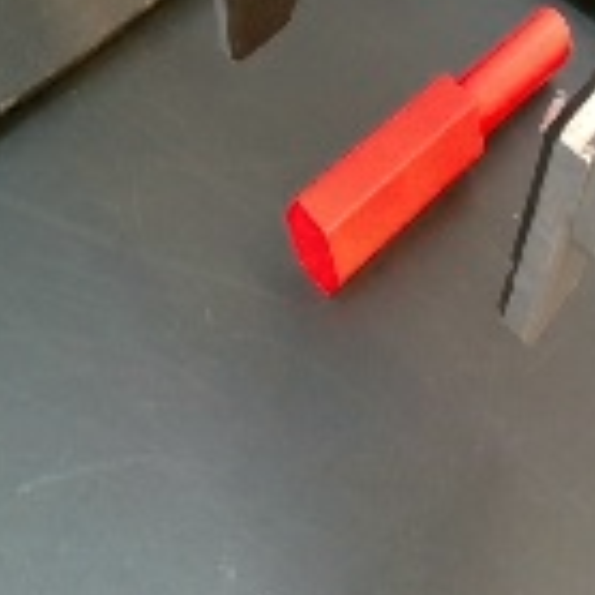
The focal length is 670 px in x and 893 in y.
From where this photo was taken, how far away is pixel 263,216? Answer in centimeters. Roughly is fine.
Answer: 19 cm.
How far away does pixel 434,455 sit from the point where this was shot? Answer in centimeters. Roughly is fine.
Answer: 16 cm.
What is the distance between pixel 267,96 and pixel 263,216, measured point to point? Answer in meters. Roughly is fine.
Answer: 0.04 m.
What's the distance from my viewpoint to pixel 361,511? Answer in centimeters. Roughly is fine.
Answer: 15 cm.
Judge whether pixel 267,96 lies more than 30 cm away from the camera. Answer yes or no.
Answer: No.
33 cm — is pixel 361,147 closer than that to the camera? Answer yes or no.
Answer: Yes.
